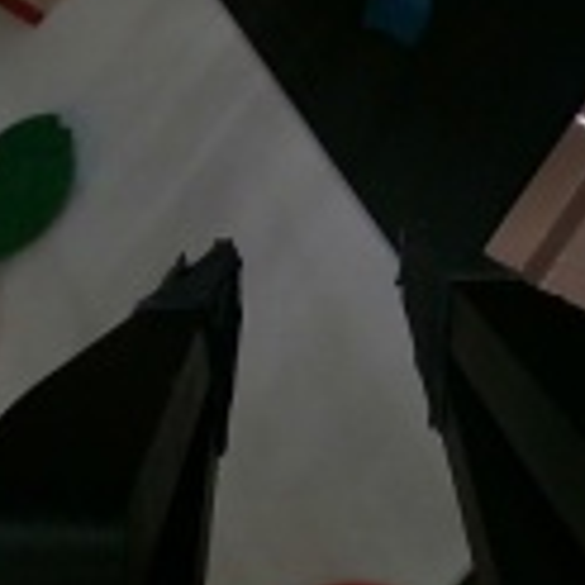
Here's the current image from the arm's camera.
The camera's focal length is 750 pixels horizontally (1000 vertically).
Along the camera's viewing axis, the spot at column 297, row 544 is 0.278 m out.
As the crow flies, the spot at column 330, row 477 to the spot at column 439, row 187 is 0.088 m.
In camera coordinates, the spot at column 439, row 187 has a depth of 0.271 m.
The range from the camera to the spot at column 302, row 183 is 0.285 m.
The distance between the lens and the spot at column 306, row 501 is 0.278 m.
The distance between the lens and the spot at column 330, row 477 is 0.276 m.
